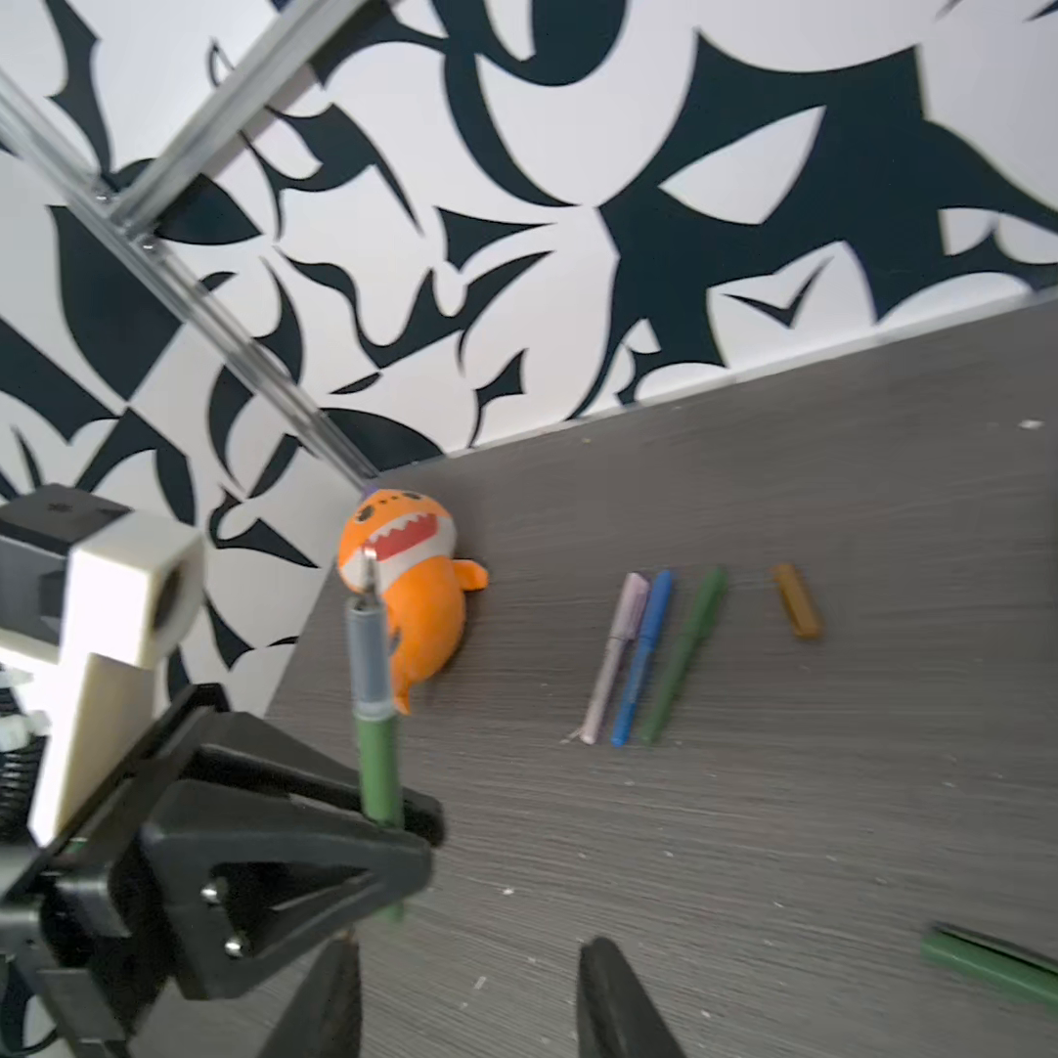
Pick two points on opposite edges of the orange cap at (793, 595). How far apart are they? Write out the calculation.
Real size ≈ 5.5 cm
Edges: (779, 564), (813, 639)
Size in pixels = √((813 − 779)² + (639 − 564)²) = 82 px
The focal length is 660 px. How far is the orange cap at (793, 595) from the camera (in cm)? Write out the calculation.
Distance = focal length × real size / size in pixels = 660 × 5.5 / 82 = 44.3 cm
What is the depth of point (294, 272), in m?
0.731
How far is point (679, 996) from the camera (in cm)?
37.3
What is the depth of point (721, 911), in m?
0.383
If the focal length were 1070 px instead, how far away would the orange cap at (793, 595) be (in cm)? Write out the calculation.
Distance = focal length × real size / size in pixels = 1070 × 5.5 / 82 = 71.8 cm
